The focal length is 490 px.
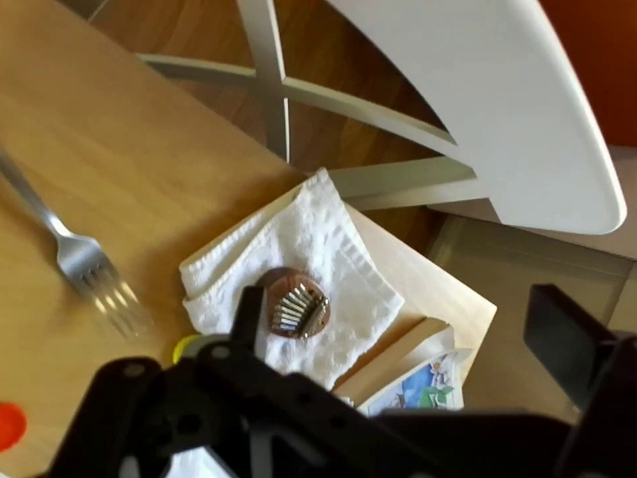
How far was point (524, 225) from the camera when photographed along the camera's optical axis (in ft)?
1.41

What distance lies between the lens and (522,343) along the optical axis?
1.25 m

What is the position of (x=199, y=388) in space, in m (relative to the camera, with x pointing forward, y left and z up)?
(0.110, 0.027, -0.034)

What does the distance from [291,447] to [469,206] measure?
144.4 cm

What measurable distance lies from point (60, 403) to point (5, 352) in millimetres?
52

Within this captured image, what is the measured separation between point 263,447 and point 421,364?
404 mm

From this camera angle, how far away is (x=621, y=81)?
100.4cm

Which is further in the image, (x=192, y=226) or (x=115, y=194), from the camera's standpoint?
(x=192, y=226)

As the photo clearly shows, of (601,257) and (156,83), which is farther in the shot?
(601,257)

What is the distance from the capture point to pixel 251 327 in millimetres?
128

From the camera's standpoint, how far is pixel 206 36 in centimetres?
113.6

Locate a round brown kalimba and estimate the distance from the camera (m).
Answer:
(299, 305), 0.378 m

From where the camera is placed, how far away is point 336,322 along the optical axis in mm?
425

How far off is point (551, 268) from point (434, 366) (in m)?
0.92

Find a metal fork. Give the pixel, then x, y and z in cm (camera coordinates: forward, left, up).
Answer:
(20, 183), at (28.3, 17.5, 3.3)

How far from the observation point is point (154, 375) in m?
0.11

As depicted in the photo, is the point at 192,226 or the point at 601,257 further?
the point at 601,257

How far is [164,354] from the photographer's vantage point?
364 millimetres

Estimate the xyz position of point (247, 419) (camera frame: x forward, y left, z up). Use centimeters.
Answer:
(9.6, 1.4, -3.6)

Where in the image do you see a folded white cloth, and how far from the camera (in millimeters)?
[355,279], 418 millimeters
